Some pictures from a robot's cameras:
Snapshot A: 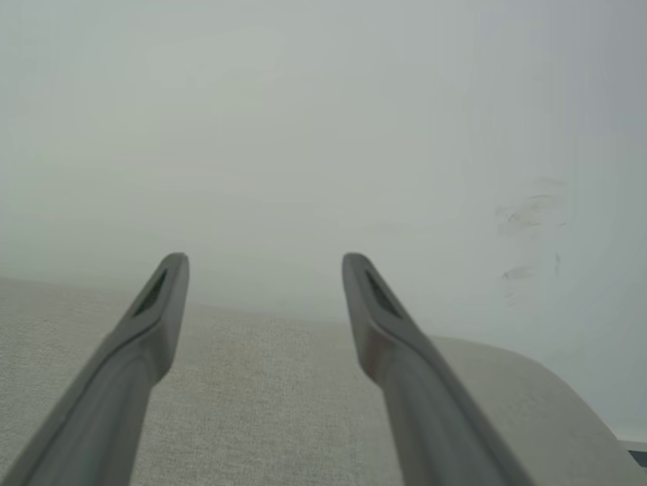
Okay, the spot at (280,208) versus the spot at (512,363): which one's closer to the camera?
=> The spot at (512,363)
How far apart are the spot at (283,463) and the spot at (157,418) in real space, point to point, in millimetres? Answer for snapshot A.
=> About 100 mm
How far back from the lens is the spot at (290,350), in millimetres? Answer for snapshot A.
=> About 393 mm
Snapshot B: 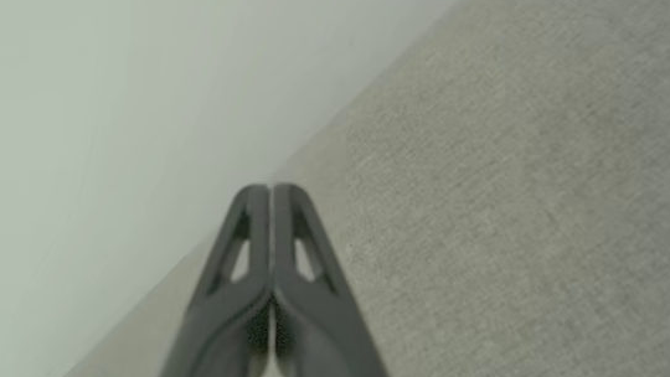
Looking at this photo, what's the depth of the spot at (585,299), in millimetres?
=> About 205 mm
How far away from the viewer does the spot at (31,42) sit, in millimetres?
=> About 581 mm
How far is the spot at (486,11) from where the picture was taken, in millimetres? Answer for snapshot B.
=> About 367 mm
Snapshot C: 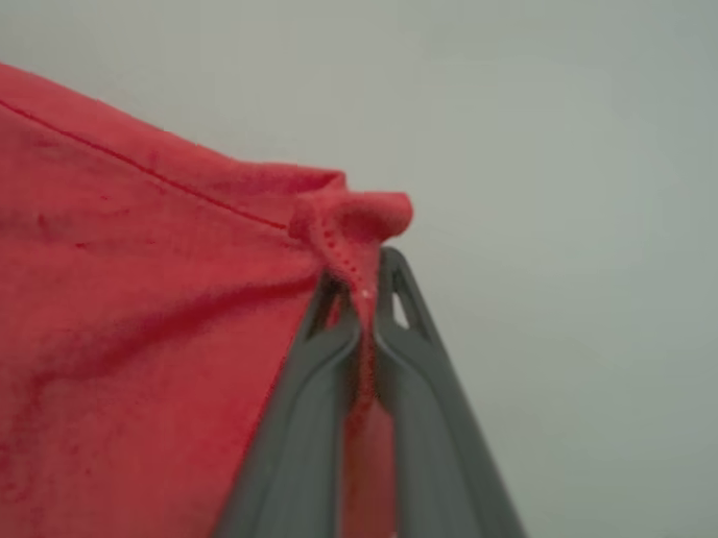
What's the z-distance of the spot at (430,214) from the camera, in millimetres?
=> About 322 mm
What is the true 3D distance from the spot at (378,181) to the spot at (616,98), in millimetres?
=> About 147 mm
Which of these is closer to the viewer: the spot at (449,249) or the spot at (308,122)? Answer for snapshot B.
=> The spot at (449,249)
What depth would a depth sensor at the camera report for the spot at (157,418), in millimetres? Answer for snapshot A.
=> About 277 mm
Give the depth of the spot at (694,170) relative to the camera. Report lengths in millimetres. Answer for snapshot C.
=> About 295 mm
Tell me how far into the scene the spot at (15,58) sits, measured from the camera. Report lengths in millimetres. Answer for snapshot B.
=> About 581 mm
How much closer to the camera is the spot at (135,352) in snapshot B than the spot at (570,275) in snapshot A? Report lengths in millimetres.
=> 177 mm
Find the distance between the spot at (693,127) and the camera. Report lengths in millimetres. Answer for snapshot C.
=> About 286 mm
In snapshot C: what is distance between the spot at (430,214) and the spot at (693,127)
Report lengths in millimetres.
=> About 160 mm
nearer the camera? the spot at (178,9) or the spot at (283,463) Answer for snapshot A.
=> The spot at (283,463)
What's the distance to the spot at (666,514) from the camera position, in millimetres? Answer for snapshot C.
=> About 378 mm
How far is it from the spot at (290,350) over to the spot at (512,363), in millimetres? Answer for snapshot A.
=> About 257 mm
